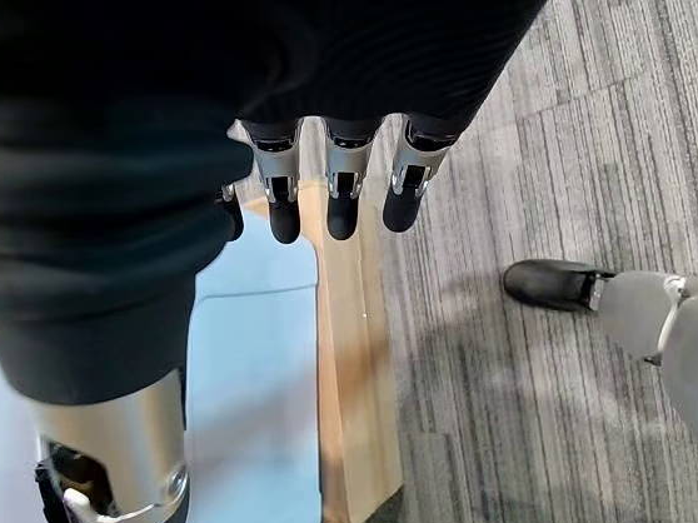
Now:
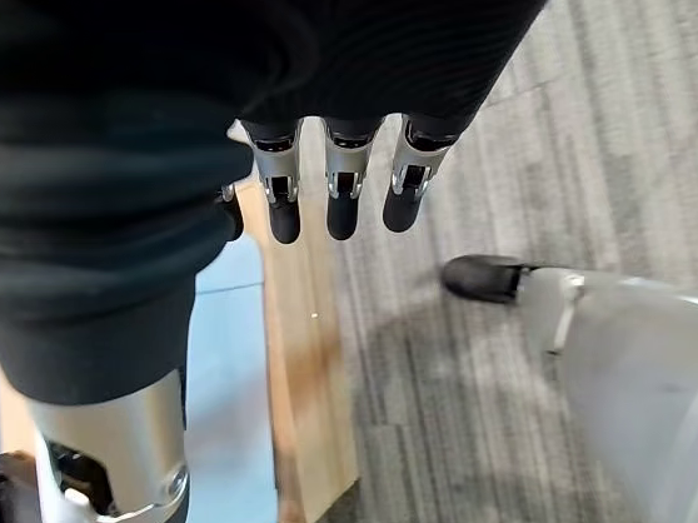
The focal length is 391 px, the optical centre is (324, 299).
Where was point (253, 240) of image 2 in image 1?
[307, 241]
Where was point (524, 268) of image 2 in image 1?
[597, 274]
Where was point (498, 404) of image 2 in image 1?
[560, 419]
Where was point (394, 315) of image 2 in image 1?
[448, 320]
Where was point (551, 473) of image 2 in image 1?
[616, 496]
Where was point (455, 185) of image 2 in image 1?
[520, 187]
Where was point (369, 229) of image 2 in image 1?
[424, 231]
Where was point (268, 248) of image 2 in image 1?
[322, 248]
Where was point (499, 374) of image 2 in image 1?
[562, 387]
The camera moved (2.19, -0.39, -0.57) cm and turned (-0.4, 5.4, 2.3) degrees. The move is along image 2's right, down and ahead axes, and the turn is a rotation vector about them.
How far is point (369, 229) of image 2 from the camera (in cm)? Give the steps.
Match in image 1: (424, 231)
Lens distortion: small
With the camera's turn undone = (424, 231) rotated by (0.4, -5.4, -2.3) degrees = (383, 226)
Shift in x = 383 - 369 = 14 px
Pixels from centre = 383 - 324 = 59 px
Depth = (focal length × move right - pixels from centre × move ahead) / shift = (391 × 2.19 - 59 × (-0.57)) / 14 = (856.29 - (-33.63)) / 14 = 889.92 / 14 = 63.6 cm
